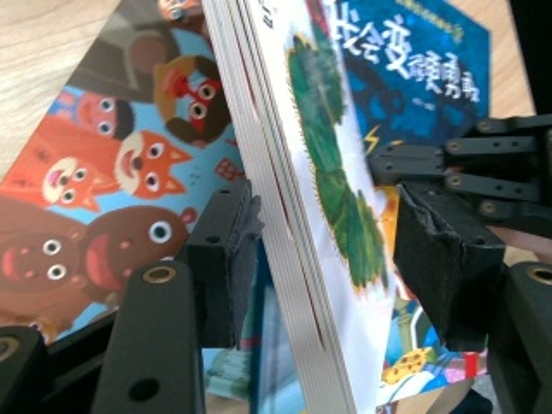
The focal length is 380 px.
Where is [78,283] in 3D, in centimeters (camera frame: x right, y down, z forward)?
(-7.8, 3.1, 15.1)

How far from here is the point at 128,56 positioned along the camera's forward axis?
0.16 meters

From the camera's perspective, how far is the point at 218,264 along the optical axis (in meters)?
0.08

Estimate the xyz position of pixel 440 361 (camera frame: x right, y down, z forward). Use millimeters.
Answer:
(118, 111, 263)

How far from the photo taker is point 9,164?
6.20 inches

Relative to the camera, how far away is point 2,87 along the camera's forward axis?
157mm

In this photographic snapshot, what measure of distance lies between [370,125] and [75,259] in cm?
17.7

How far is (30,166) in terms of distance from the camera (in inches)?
5.66

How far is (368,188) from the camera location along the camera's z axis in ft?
0.67

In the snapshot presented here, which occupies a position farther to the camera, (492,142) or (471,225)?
(492,142)

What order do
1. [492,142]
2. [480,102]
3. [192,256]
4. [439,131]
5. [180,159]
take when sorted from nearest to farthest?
[192,256]
[180,159]
[492,142]
[439,131]
[480,102]

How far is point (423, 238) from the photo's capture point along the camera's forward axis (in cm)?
8.7

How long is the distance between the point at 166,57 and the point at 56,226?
0.288 ft

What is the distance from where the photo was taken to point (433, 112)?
0.27 m

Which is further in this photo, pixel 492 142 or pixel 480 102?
pixel 480 102

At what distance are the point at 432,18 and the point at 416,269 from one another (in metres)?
0.25

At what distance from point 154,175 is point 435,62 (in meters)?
0.22
